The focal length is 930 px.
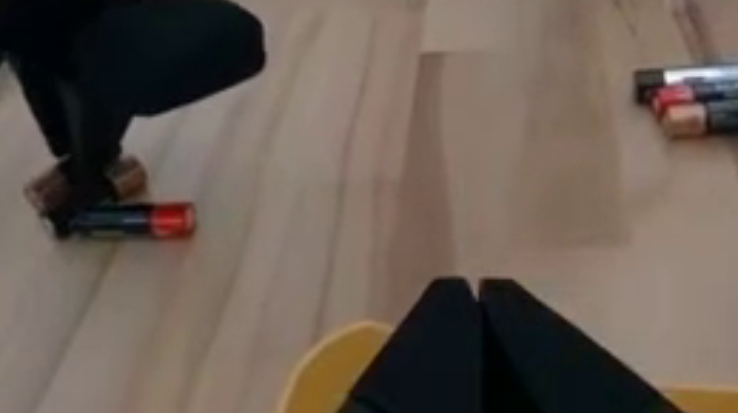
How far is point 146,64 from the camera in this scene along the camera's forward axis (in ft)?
1.06

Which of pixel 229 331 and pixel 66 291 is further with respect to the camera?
pixel 66 291

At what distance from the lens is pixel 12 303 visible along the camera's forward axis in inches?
14.77

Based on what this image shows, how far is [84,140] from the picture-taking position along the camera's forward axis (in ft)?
1.27

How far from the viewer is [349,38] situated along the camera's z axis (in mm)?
506

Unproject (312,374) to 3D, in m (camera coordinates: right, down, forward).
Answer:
(-0.015, 0.045, 0.250)

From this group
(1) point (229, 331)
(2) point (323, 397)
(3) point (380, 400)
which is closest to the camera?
(3) point (380, 400)

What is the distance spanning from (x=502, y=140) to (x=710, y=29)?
5.39 inches

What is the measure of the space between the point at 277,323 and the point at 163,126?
0.522 ft

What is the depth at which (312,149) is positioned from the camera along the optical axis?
0.43m

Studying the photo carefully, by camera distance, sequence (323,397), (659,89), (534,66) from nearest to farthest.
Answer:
1. (323,397)
2. (659,89)
3. (534,66)

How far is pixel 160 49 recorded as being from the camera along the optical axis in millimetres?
326

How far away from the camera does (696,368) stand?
30.1 cm

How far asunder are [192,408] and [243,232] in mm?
92

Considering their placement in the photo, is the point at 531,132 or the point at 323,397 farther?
the point at 531,132

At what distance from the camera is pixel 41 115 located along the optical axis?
413mm

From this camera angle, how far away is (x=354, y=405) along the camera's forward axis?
0.241ft

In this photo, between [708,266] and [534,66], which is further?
[534,66]

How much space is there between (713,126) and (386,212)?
14.4 centimetres

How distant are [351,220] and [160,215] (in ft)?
0.26

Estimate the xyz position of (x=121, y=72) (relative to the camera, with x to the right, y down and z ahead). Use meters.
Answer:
(-0.088, -0.048, 0.327)

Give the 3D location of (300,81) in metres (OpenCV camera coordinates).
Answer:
(-0.035, -0.065, 0.477)

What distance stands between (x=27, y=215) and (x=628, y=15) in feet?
1.04
